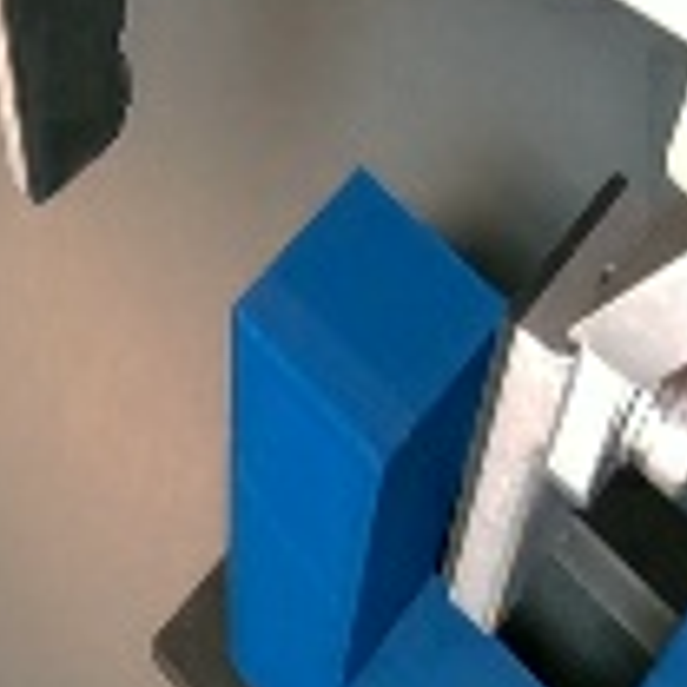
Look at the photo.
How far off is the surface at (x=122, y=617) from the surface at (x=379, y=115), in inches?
Approximately 5.0 in.
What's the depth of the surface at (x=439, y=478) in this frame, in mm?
Close to 176 mm.
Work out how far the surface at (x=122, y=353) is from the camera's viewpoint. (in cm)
About 28.1 cm.
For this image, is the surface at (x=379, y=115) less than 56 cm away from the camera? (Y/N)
Y
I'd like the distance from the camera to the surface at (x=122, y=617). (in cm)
28.6 cm.
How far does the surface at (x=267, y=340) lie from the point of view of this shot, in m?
Maybe 0.153 m.
